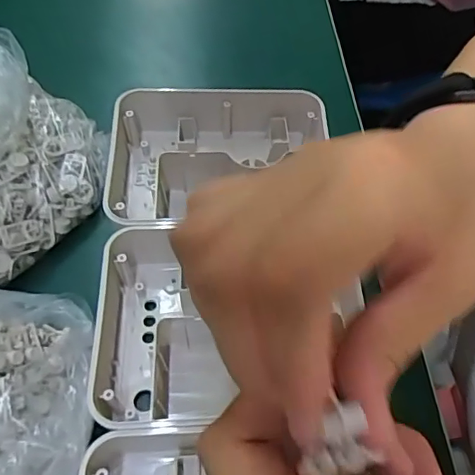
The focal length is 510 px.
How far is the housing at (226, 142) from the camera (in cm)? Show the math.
Opposite edges: (110, 132), (329, 133)
True span: about 13.1 cm
Span in pixels = sqrt((329 - 110)^2 + (133 - 132)^2) = 219 px
Depth = focal length * true span / span in pixels = 510 * 13.1 / 219 = 30.5 cm
